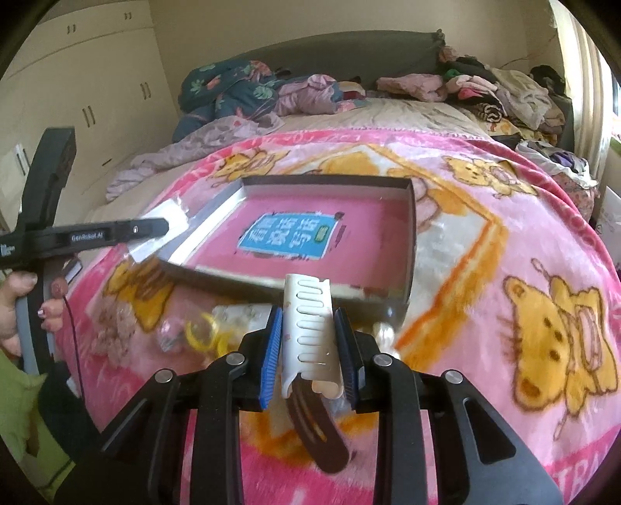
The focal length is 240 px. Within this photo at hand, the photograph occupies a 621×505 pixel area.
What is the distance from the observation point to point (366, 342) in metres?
0.089

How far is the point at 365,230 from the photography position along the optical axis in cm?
29.8

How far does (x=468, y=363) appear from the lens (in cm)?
15.0

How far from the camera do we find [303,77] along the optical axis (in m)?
1.071

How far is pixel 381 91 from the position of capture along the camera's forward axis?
4.643 ft

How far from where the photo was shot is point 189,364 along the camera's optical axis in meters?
0.199

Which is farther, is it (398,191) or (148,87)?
(148,87)

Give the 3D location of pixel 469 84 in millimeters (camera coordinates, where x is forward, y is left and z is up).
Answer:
(923, -994, 1056)

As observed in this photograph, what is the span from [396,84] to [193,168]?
1411 millimetres

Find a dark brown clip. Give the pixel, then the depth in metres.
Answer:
(314,424), 0.136 metres

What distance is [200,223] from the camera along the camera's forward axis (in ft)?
1.135

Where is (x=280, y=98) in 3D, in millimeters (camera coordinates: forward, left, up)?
(1126, 160, 884)

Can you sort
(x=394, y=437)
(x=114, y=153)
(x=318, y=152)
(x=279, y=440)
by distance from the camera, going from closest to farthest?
(x=394, y=437)
(x=279, y=440)
(x=318, y=152)
(x=114, y=153)

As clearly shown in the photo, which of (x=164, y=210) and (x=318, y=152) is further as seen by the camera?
(x=318, y=152)

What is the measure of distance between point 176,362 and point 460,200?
445mm

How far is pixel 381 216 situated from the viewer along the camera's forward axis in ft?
1.036

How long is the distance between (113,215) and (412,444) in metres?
0.961

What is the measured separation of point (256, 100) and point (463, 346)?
1.375 metres
